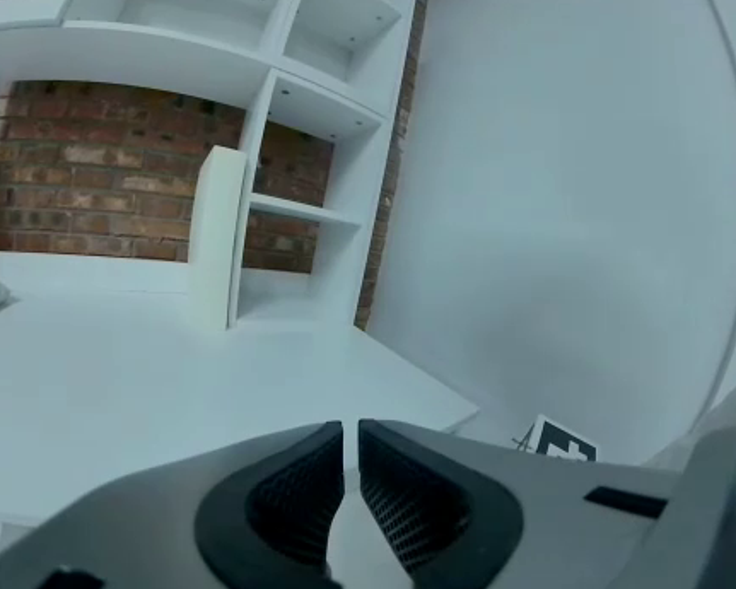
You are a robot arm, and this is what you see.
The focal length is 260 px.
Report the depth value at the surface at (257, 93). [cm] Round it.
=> Roughly 43 cm.
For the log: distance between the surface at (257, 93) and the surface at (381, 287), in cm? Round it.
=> Roughly 77 cm.
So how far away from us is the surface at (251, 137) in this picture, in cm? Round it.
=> Roughly 40 cm.
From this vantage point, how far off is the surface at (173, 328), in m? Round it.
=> Roughly 0.38 m.
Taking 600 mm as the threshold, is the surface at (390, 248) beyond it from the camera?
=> Yes.
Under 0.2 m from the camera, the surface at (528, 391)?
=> No.
